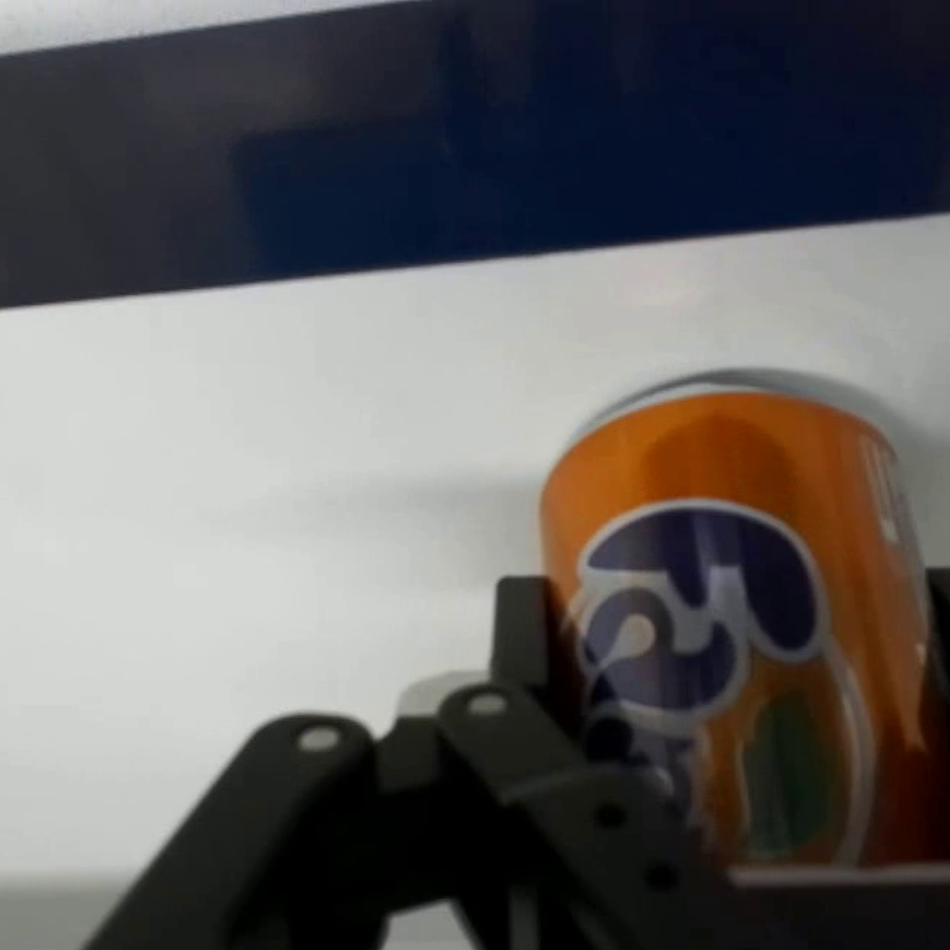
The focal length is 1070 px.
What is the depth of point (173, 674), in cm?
23.7
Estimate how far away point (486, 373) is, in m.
0.163
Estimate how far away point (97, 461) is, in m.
0.181
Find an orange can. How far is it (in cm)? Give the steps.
Location: (724, 454)
Opposite edges: (583, 673), (927, 597)
Apparent size = sqrt((927 - 583)**2 + (673 - 597)**2) = 352 px
True size ~ 4.8 cm
Depth = focal length * true size / apparent size = 1070 * 4.8 / 352 = 14.6 cm
